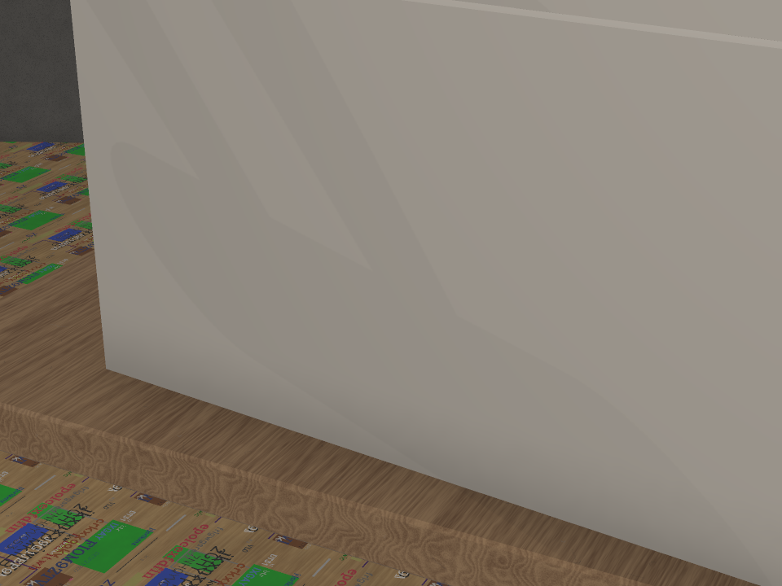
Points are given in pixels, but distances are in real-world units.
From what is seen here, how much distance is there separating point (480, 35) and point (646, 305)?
126 mm

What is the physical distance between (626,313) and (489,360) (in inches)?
2.82

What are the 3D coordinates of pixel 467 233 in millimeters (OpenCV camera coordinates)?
(33, -25, 573)

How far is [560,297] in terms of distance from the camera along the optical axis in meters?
0.558

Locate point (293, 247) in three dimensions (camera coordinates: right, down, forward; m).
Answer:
(-0.045, -0.021, 0.630)

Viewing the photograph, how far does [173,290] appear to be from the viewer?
684 millimetres

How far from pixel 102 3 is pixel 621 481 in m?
0.328

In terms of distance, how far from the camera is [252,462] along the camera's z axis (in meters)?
0.643

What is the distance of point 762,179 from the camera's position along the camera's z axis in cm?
49.3

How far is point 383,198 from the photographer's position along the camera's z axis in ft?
1.940

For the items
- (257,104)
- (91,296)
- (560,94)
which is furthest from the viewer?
(91,296)

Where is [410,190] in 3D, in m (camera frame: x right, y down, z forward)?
(0.008, -0.044, 0.582)

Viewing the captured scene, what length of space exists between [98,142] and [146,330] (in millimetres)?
100

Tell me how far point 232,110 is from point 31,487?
4.915ft

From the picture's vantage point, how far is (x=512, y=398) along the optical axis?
59.0cm

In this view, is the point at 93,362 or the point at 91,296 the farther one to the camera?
the point at 91,296

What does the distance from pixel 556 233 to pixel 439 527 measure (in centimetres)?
14.2

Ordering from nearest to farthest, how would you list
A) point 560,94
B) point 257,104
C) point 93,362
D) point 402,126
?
point 560,94 < point 402,126 < point 257,104 < point 93,362

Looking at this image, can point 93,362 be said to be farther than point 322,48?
Yes

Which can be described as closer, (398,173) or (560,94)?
(560,94)

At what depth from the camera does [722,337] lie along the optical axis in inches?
20.62

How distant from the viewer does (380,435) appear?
2.101ft

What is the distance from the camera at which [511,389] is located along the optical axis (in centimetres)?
58.8
